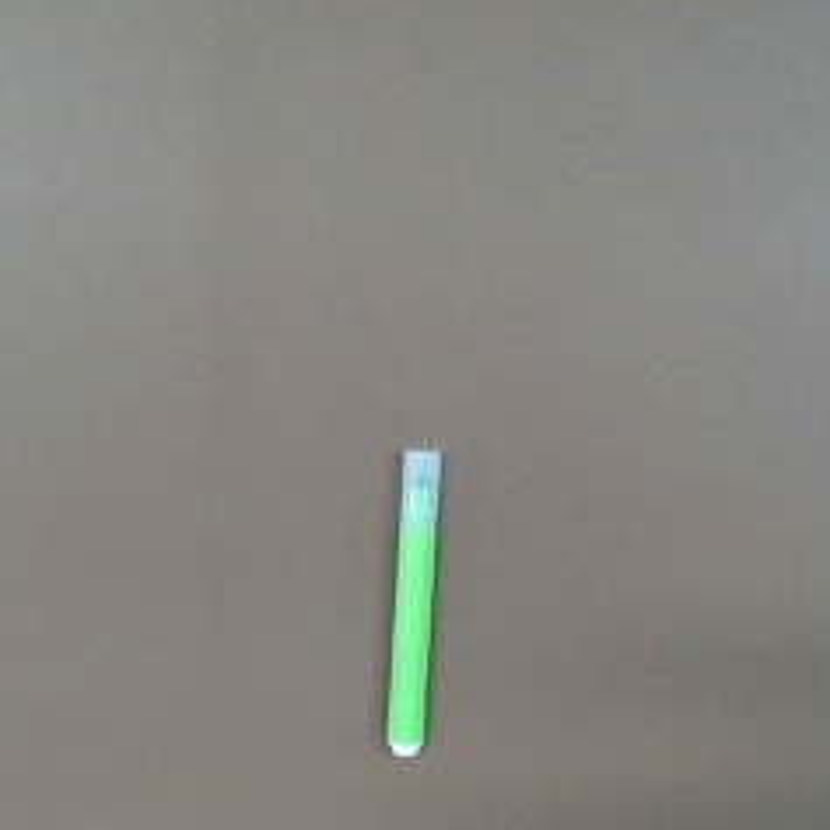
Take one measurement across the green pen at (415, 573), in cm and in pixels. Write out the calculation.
Real span ≈ 13.4 cm
Edge pixels: (405, 758), (423, 450)
Span in pixels = √((423 - 405)² + (758 - 450)²) = 309 px
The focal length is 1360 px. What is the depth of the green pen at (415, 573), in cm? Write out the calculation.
Distance from the camera = focal length × real span / span in pixels = 1360 × 13.4 / 309 = 59.0 cm
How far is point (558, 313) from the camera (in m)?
0.56
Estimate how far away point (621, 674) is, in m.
0.59
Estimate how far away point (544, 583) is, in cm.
58.6
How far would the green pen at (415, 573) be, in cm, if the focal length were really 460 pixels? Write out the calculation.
Distance from the camera = focal length × real span / span in pixels = 460 × 13.4 / 309 = 19.9 cm
